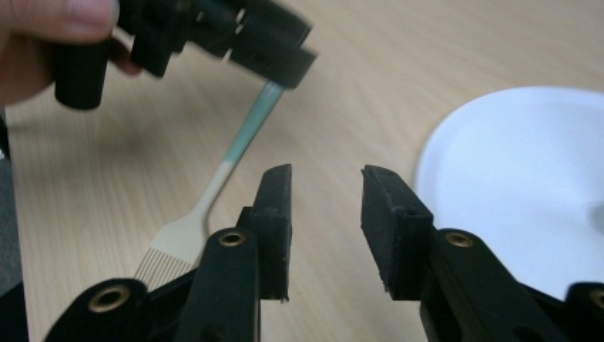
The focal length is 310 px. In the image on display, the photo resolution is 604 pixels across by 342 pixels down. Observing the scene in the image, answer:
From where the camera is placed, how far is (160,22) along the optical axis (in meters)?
0.12

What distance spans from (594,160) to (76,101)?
0.32 meters

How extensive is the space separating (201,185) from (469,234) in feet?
0.56

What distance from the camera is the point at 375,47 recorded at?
275 mm

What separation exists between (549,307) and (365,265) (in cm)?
11.6

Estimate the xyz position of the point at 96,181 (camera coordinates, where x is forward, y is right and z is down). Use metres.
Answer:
(0.212, -0.142, 0.008)

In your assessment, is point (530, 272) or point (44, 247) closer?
point (530, 272)

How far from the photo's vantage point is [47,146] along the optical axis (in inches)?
9.09

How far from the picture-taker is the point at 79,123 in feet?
0.79

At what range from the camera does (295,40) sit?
0.19 metres

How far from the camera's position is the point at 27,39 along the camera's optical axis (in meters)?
0.15

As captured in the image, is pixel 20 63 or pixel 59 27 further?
pixel 20 63

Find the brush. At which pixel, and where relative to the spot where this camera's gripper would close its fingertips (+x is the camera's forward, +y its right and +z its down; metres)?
(215, 193), offset (0.091, -0.065, 0.008)

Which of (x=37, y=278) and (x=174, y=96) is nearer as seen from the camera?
(x=37, y=278)

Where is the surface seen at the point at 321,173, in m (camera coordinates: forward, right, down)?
(0.208, 0.013, 0.002)

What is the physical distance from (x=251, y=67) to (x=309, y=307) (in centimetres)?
12.7

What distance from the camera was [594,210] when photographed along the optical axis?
0.17m

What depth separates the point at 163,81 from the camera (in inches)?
10.35
